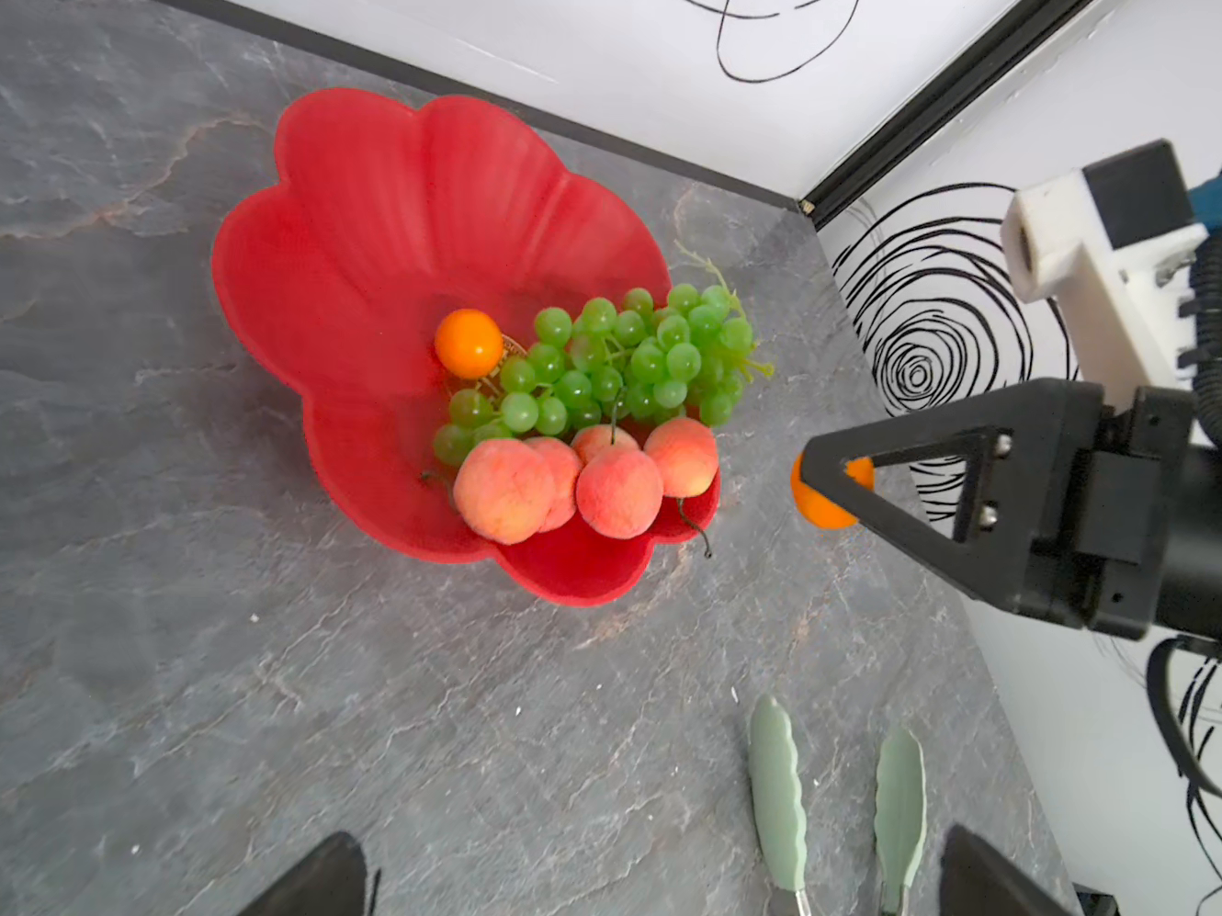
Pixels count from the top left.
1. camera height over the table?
27.5 centimetres.
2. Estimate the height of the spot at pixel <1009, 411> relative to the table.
21.6 centimetres.
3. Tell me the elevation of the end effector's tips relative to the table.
19.0 centimetres.
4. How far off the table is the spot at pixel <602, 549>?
3.7 centimetres.
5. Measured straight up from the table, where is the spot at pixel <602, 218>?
4.3 centimetres.
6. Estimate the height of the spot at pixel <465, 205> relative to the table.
2.1 centimetres.
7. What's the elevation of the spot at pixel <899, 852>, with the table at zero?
1.8 centimetres.
